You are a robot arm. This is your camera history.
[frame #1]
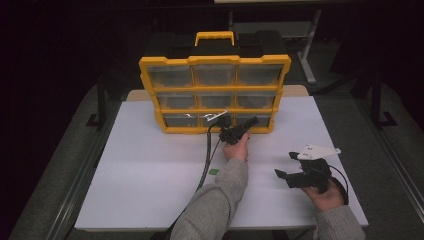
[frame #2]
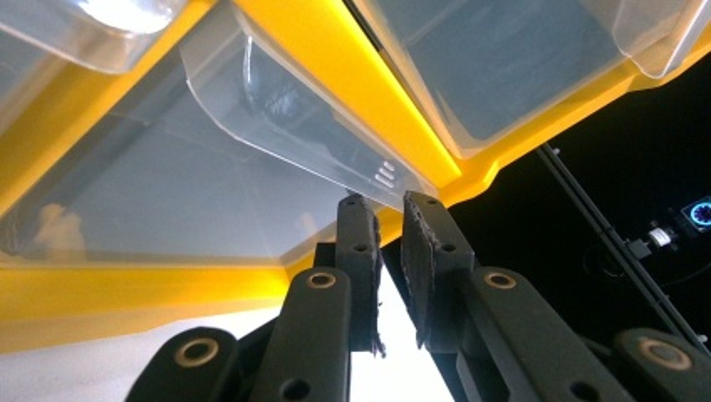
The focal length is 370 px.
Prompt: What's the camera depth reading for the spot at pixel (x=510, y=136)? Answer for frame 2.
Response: about 14.4 cm

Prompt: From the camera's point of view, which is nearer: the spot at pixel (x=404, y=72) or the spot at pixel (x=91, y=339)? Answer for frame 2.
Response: the spot at pixel (x=404, y=72)

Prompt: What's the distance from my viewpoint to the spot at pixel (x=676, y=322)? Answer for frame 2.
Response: about 88.0 cm

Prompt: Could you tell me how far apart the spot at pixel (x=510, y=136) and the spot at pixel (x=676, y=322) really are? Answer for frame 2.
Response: about 107.8 cm

